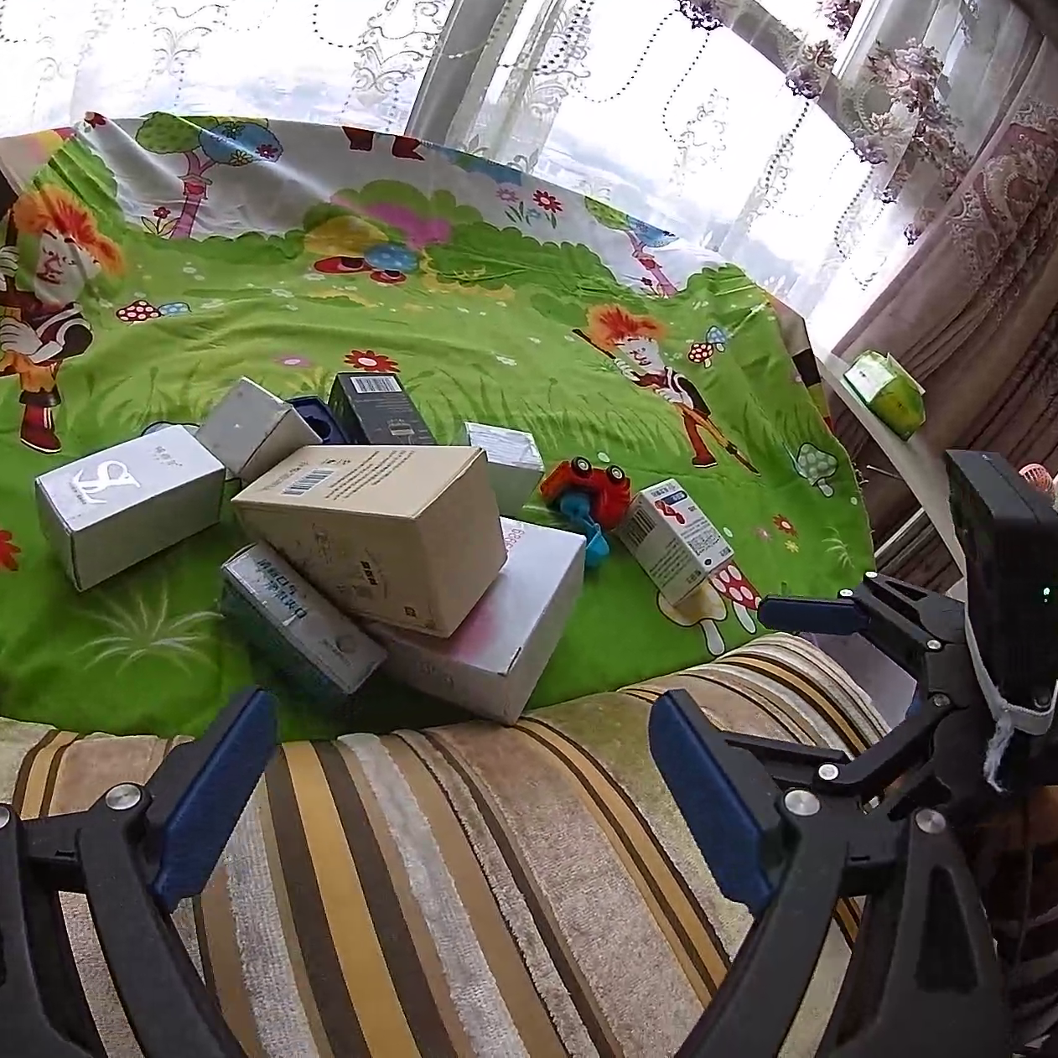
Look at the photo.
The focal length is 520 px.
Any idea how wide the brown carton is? Approximately 9.5 cm
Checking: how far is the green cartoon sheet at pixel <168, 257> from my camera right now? Approximately 35.6 cm
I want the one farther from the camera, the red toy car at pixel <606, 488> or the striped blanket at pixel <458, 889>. The red toy car
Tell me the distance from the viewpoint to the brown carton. Approximately 16.0 cm
